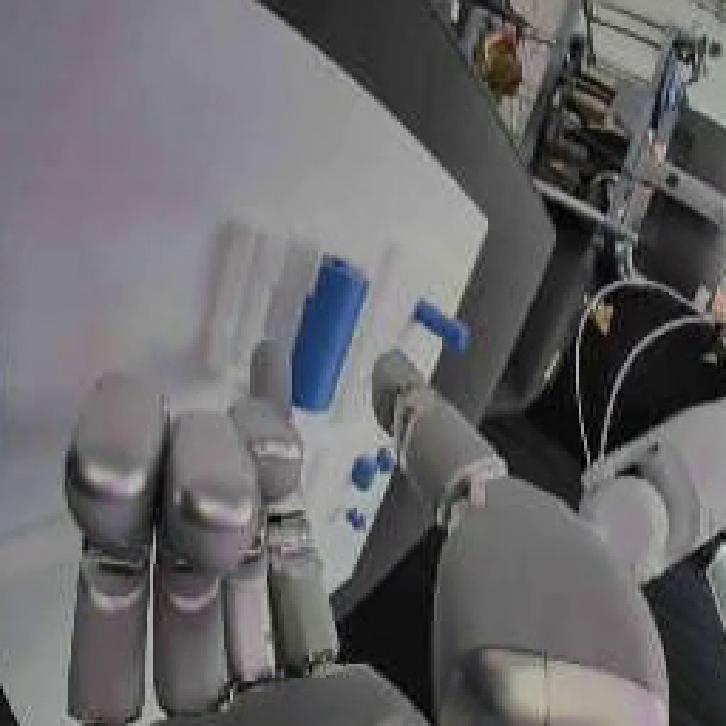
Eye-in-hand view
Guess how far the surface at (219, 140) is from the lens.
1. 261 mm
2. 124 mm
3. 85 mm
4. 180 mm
2. 124 mm
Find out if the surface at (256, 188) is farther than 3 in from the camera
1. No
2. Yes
2. Yes
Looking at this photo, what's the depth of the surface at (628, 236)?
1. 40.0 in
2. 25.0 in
1. 40.0 in
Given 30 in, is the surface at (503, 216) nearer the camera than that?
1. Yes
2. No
1. Yes
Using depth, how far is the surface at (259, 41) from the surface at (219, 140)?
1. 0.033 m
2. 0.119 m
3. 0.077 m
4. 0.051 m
1. 0.033 m
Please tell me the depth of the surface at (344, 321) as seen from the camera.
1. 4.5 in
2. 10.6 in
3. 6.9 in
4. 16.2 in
3. 6.9 in
